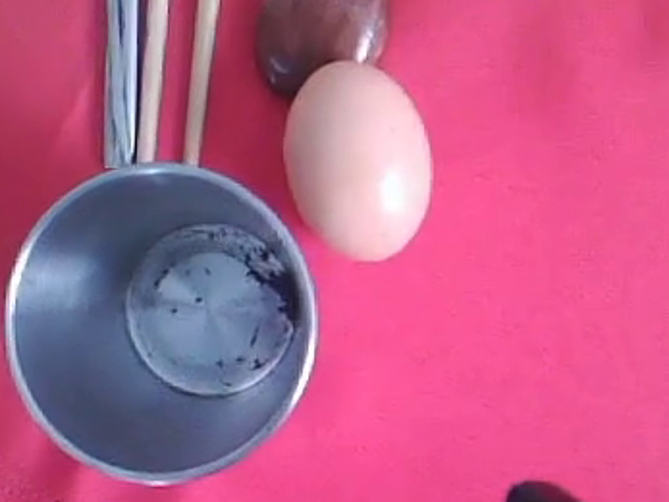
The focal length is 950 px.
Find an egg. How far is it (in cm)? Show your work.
Location: (355, 134)
Edge pixels: (357, 64), (357, 259)
Apparent size = 259 − 64 = 195 px
Real size ≈ 5.6 cm
Distance = focal length × real size ÷ apparent size = 950 × 5.6 ÷ 195 = 27.3 cm
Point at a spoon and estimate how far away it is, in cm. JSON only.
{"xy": [326, 2], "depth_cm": 28.9}
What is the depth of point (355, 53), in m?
0.29
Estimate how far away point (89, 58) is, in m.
0.31
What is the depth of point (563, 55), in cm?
29.3
